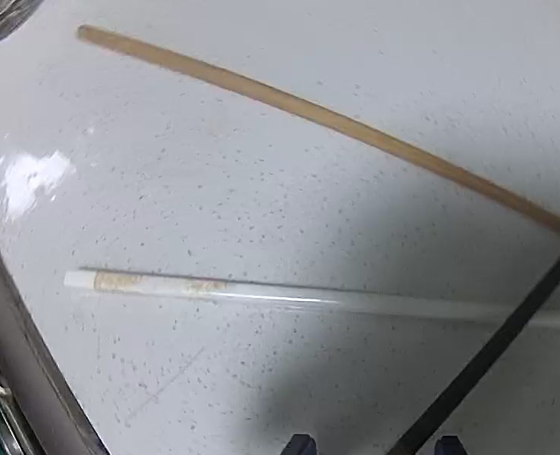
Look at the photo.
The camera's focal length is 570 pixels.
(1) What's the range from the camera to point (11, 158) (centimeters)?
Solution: 25.4
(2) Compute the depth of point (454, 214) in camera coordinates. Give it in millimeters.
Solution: 202
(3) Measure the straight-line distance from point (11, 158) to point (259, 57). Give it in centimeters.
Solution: 12.5
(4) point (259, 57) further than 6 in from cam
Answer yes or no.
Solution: Yes.
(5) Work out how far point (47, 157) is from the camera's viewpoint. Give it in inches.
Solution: 9.8
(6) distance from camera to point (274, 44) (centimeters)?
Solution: 24.5
